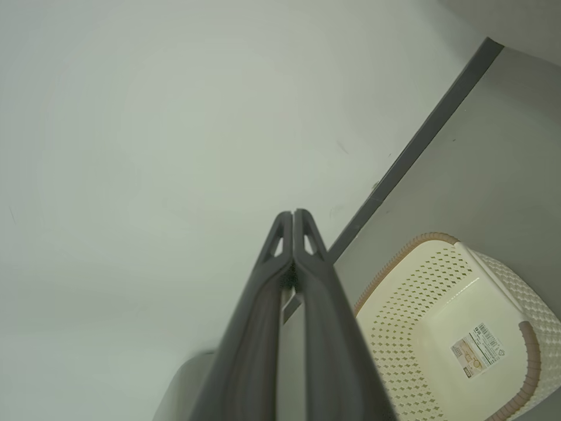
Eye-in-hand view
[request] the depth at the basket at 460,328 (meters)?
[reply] 0.444 m.
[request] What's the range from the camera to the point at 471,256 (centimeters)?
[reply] 33.3 cm.
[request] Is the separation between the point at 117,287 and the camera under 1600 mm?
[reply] Yes.
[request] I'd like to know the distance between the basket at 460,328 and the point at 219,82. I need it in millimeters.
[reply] 555 mm.
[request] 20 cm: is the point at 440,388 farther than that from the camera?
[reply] Yes.
